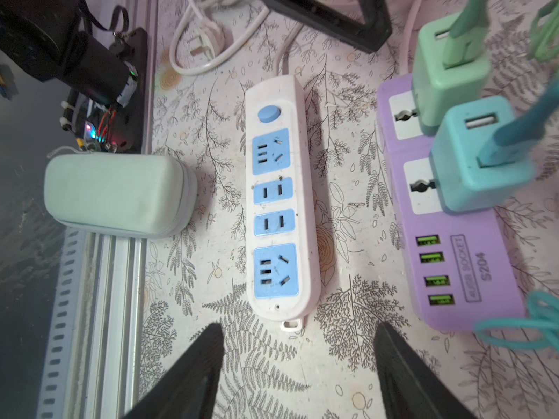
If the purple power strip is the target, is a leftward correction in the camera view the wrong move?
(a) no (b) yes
b
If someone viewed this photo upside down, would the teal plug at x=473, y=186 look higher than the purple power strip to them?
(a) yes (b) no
b
